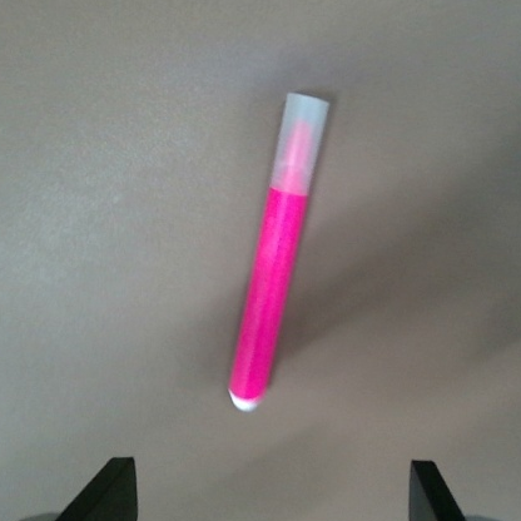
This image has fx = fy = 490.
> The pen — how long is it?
~13.9 cm
